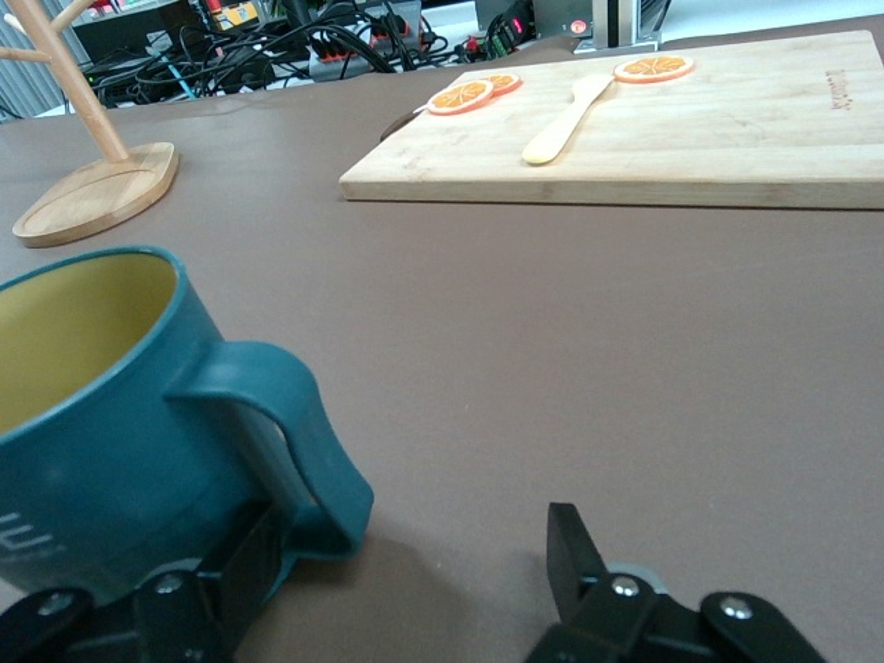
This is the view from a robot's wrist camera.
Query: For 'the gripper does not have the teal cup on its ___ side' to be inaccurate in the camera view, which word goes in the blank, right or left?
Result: left
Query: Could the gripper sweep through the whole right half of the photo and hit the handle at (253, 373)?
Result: no
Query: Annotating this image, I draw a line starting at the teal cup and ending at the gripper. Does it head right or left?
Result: right
